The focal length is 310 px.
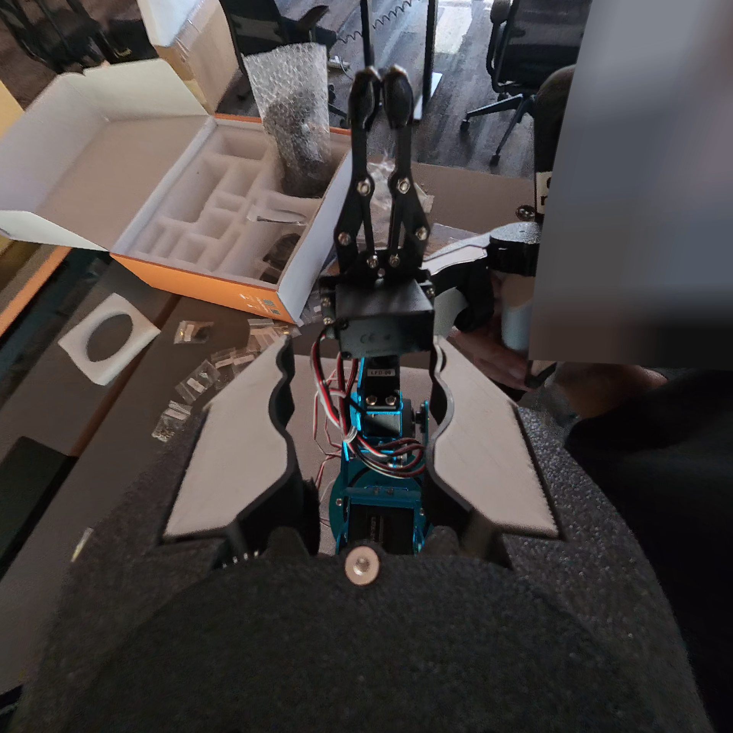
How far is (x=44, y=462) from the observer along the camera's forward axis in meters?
0.447

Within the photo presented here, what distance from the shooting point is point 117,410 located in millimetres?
465

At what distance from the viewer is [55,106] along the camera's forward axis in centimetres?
58.7

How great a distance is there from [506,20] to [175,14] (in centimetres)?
217.0

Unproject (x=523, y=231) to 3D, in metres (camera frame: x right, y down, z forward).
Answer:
(0.110, -0.095, 0.216)

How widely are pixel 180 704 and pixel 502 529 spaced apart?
56 mm

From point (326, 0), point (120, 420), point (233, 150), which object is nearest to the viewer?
point (120, 420)

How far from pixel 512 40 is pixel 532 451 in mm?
2352

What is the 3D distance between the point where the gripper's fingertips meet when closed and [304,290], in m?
0.361

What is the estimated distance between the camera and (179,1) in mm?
2102

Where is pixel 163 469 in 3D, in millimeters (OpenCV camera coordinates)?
(-48, 24, 72)

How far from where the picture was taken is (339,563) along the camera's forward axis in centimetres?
5.3

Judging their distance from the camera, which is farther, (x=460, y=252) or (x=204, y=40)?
(x=204, y=40)

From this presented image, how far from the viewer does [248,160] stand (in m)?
0.530

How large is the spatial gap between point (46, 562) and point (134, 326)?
336mm

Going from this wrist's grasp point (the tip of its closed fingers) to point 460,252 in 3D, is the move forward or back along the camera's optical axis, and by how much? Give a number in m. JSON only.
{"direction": "forward", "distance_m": 0.058}

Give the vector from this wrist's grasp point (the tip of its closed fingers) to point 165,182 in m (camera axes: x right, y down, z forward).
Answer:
(-0.337, -0.295, 0.364)

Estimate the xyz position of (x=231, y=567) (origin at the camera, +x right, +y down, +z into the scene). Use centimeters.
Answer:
(-2.3, 3.4, 5.1)

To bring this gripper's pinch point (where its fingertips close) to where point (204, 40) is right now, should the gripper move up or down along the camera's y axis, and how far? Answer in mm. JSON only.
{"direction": "up", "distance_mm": 2373}

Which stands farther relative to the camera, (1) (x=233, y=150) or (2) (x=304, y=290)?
(1) (x=233, y=150)

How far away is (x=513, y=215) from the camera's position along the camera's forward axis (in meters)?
0.527

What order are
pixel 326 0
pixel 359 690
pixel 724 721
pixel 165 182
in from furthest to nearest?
pixel 326 0, pixel 165 182, pixel 724 721, pixel 359 690

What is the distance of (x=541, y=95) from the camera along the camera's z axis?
175mm

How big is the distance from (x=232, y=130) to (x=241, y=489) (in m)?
0.716

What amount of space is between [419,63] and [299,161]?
2.903 m

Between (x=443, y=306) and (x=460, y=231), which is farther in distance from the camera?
(x=460, y=231)

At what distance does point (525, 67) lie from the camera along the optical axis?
1638 mm
